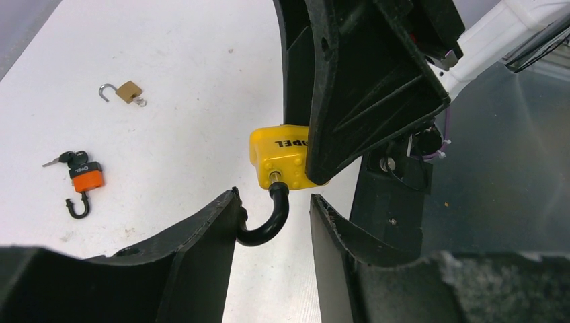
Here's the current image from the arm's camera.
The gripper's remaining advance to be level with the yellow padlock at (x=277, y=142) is 4 cm.
